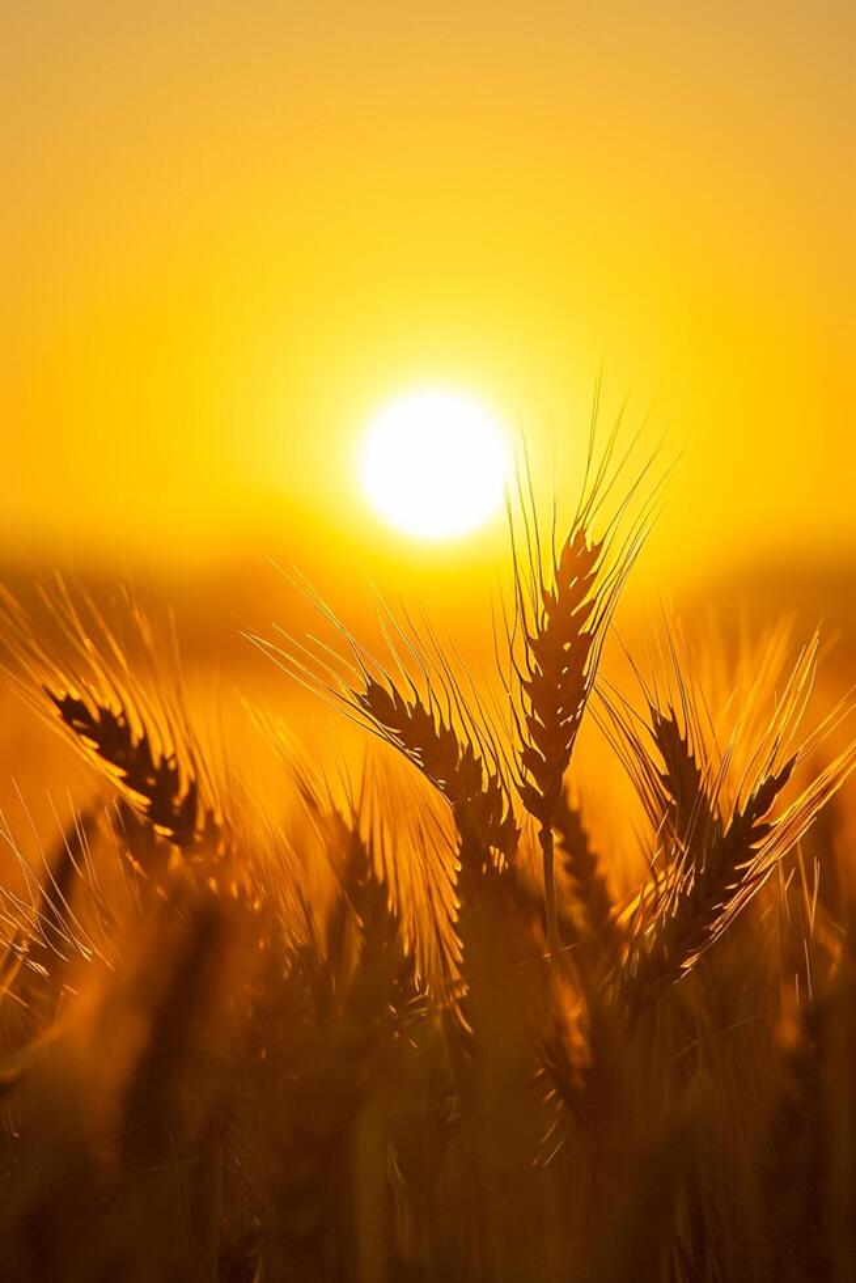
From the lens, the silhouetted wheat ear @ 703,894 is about 49.1 cm away.
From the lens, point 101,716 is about 54.6 cm away.
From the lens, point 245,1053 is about 49.0 cm away.
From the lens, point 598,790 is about 62.7 cm away.
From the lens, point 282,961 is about 49.3 cm away.
